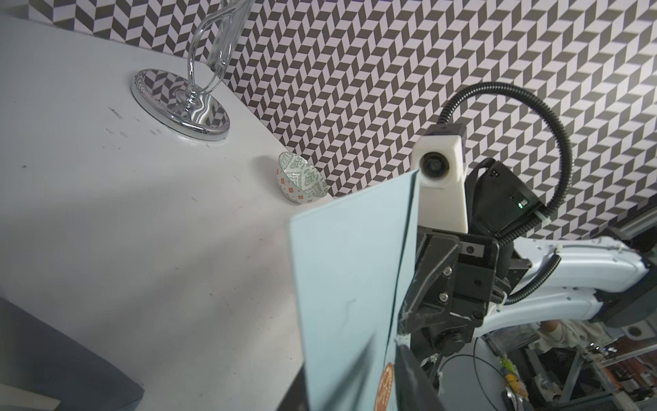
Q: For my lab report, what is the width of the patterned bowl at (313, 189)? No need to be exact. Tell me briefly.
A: Something like 114 mm.
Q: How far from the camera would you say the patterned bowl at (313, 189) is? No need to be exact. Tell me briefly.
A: Approximately 500 mm.
